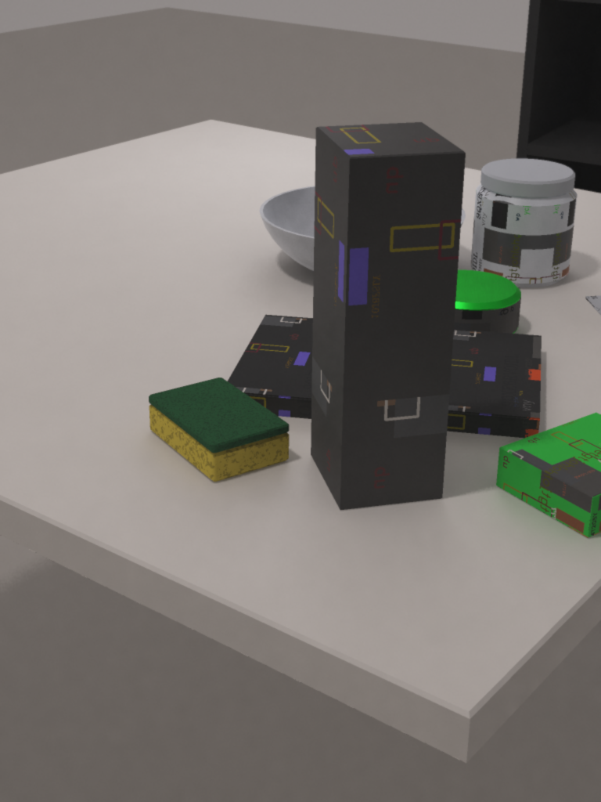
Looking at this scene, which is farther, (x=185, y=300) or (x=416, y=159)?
(x=185, y=300)

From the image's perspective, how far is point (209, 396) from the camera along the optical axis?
2.697 ft

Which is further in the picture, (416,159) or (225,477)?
(225,477)

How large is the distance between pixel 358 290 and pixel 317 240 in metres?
0.07

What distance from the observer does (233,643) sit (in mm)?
663

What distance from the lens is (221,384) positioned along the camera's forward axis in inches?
33.04

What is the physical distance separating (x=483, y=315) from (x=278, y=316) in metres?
0.16

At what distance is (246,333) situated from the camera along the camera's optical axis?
993 mm

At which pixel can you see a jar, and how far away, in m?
(524,221), 1.064 m

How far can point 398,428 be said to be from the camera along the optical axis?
28.64 inches

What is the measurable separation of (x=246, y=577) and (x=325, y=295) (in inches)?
6.73

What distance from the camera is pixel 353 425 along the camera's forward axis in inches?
28.33

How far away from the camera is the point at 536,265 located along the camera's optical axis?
42.55 inches

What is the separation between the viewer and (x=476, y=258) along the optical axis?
3.641 ft

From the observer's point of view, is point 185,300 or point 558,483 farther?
point 185,300

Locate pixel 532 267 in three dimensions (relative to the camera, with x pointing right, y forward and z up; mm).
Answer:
(201, 1081, 116)

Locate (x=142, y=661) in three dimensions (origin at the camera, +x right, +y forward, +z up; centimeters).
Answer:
(-20.2, 159.2, -33.2)

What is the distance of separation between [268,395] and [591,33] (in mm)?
1542
